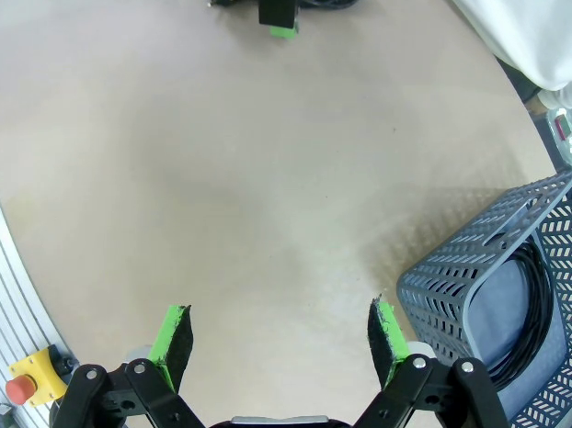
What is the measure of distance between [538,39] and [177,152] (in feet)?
1.477

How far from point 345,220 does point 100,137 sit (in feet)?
0.811

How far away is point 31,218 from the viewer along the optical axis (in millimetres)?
267

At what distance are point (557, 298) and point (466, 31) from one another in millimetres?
367

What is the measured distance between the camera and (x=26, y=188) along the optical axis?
0.878ft

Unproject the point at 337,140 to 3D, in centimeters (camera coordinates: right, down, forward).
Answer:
(4.9, -6.9, 30.5)

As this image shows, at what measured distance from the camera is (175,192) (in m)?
0.285

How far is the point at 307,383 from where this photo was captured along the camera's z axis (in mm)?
287

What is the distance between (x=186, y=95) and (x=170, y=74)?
0.098 feet

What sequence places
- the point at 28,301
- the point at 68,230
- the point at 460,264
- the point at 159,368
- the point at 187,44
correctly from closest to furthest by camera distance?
the point at 159,368 → the point at 460,264 → the point at 68,230 → the point at 187,44 → the point at 28,301

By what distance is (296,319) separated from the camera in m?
0.290

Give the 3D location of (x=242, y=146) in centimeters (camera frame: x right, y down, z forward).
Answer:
(-3.9, -6.1, 29.5)

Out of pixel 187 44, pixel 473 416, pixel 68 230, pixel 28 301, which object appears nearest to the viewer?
pixel 473 416

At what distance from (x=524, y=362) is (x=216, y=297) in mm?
363

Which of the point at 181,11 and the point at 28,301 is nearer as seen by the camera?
the point at 181,11

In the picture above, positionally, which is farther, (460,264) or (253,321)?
(253,321)

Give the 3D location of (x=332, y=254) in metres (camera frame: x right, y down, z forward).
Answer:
(0.042, 0.037, 0.297)

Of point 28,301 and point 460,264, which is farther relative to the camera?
point 28,301

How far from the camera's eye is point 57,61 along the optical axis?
0.278 meters

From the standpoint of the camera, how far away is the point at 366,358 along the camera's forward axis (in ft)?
0.965

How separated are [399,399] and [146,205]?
26.6cm

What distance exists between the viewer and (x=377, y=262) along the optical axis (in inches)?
11.85

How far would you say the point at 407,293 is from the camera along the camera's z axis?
0.896 feet
